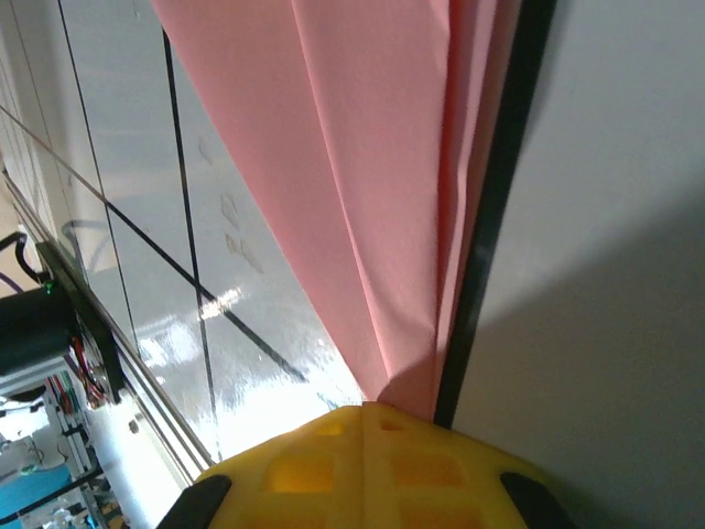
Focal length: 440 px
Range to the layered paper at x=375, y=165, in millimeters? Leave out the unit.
69
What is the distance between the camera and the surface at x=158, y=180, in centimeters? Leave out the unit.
14.8
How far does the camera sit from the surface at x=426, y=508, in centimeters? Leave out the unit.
5.8
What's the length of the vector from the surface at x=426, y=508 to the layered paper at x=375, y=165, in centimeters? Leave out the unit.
5.0
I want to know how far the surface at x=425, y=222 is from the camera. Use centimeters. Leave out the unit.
6.6
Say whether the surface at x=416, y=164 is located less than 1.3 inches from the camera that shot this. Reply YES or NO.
NO
